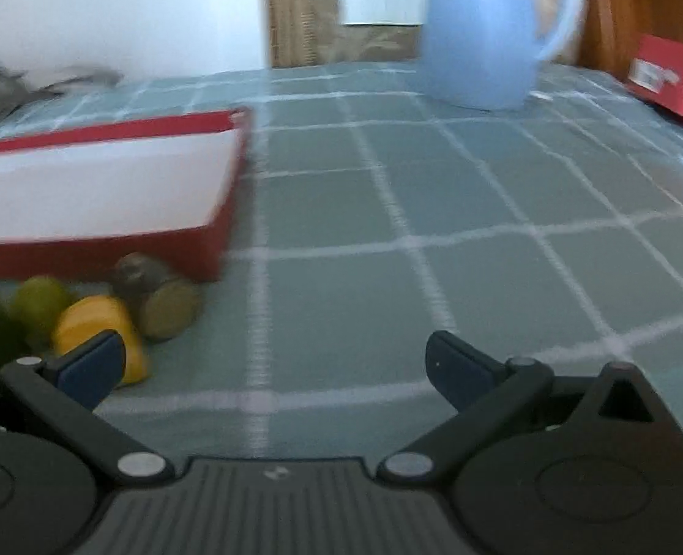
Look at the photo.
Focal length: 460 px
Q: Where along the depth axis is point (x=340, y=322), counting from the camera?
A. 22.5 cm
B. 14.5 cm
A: A
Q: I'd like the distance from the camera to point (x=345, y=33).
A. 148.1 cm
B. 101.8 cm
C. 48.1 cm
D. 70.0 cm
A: D
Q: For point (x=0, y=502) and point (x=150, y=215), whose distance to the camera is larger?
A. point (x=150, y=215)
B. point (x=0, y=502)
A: A
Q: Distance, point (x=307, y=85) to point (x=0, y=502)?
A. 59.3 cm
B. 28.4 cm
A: A
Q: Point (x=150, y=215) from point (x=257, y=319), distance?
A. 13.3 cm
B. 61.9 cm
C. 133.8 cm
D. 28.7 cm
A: A
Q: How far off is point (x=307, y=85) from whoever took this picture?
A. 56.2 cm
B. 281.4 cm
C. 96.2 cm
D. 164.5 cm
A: A
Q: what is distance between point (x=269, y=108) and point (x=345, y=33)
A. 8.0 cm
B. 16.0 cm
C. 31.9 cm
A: C
